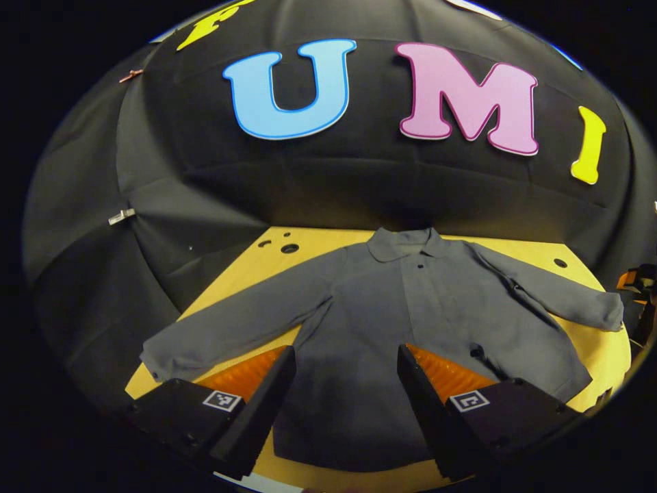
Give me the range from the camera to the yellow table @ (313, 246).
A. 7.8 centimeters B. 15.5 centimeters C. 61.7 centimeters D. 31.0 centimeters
C
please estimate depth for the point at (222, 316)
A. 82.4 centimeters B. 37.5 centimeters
B
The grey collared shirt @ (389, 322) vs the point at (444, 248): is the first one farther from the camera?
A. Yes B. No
B
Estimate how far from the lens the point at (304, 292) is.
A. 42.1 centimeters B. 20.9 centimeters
A
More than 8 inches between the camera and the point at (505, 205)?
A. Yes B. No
A
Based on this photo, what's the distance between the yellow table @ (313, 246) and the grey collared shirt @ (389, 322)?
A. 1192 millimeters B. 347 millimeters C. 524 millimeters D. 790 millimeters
B
